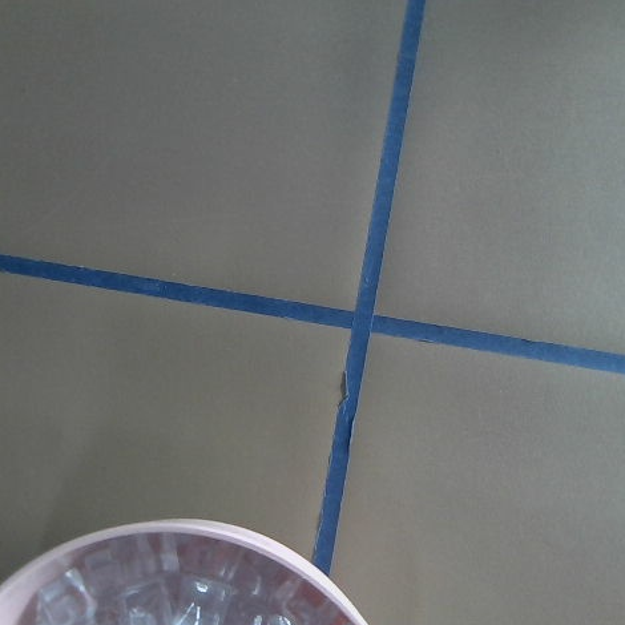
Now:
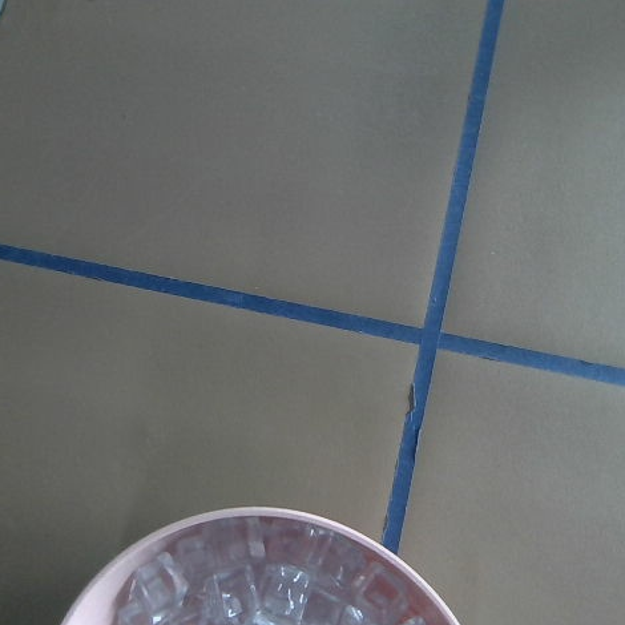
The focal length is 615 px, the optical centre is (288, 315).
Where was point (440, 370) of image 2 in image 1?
[374, 355]
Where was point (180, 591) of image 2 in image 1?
[91, 608]
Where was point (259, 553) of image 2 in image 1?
[173, 567]
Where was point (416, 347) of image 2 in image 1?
[348, 332]
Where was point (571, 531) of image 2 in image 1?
[515, 521]
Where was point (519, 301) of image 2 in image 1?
[456, 277]
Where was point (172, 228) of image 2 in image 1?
[80, 211]
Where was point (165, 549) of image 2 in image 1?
[72, 565]
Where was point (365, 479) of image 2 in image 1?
[296, 475]
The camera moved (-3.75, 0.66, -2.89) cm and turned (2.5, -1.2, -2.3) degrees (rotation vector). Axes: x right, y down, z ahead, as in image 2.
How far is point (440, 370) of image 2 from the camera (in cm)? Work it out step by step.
In image 1: (374, 355)
Lens distortion: small
Corrected for the turn = (374, 355) rotated by (-2.5, 1.2, 2.3) degrees = (385, 386)
Shift in x = 385 - 440 = -55 px
Pixels from centre = 385 - 288 = 97 px
Depth = (focal length × move right - pixels from centre × move ahead) / shift = (615 × (-3.75) - 97 × (-2.89)) / (-55) = (-2306.25 - (-280.33)) / (-55) = -2025.92 / (-55) = 36.8 cm
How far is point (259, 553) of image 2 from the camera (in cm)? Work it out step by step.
In image 1: (173, 567)
Lens distortion: small
Corrected for the turn = (173, 567) rotated by (-2.5, 1.2, 2.3) degrees = (174, 593)
Shift in x = 174 - 259 = -85 px
Pixels from centre = 174 - 288 = -114 px
Depth = (focal length × move right - pixels from centre × move ahead) / shift = (615 × (-3.75) - (-114) × (-2.89)) / (-85) = (-2306.25 - 329.46) / (-85) = -2635.71 / (-85) = 31.0 cm
